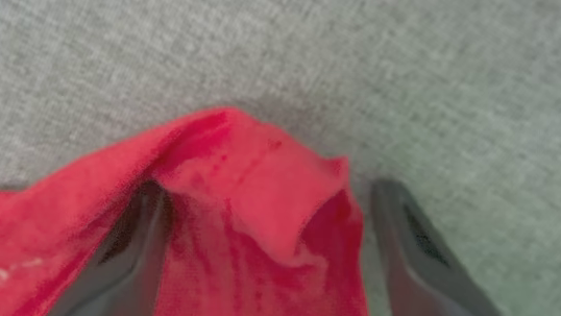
In this photo, does the point at (482, 51) lie less than 200 mm from the point the shot was taken from?
yes

In this photo, does the point at (532, 130) lie less than 140 mm from the point the shot was taken from?
yes

In this photo, does the point at (360, 120) lie less than 180 mm from the point the shot was taken from?
yes

In this photo, does the point at (534, 189) lie less than 200 mm from the point the shot was taken from?
yes

In this photo, does the point at (434, 139) lie less than 200 mm from the point the shot was taken from?
yes

In this photo, does the point at (550, 272) lie less than 40 mm from the point the shot was taken from?
no

The point at (204, 57) is how far from the camera? No need to be exact.
Somewhere near 92 mm.

